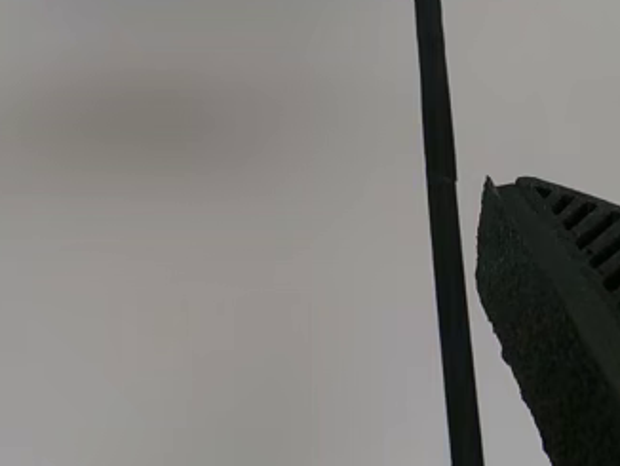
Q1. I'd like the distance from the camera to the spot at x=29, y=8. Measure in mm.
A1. Estimated at 501 millimetres.

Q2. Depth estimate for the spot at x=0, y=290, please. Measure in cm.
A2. It's roughly 43.7 centimetres from the lens.

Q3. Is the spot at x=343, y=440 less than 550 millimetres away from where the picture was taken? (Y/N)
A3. Y

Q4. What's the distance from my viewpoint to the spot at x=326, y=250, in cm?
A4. It's roughly 45.6 centimetres from the lens.

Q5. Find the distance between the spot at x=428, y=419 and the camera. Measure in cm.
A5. Close to 42.7 centimetres.

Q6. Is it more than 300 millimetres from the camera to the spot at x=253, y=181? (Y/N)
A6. Y

